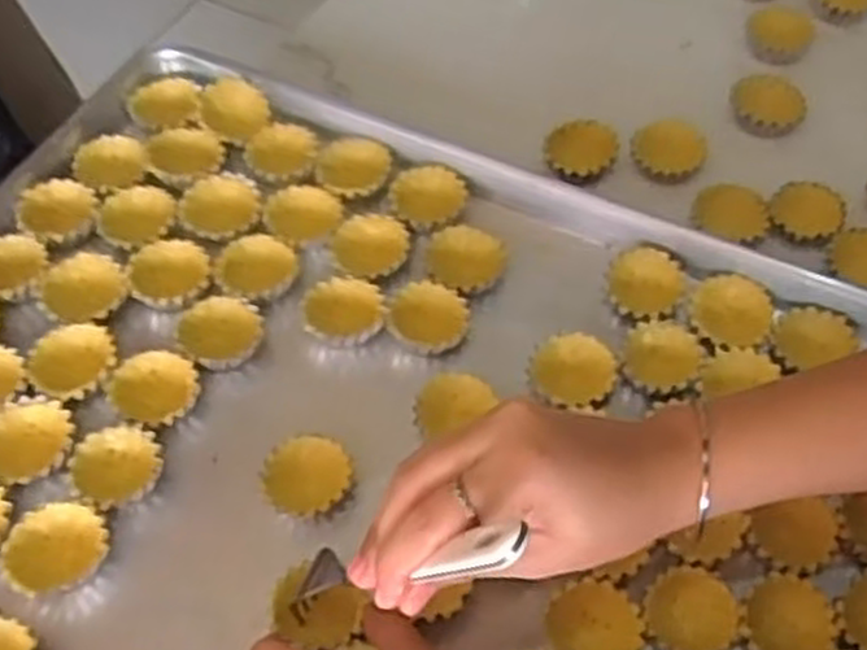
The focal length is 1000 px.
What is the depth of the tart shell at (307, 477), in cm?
49.5
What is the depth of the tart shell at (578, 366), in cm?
53.2
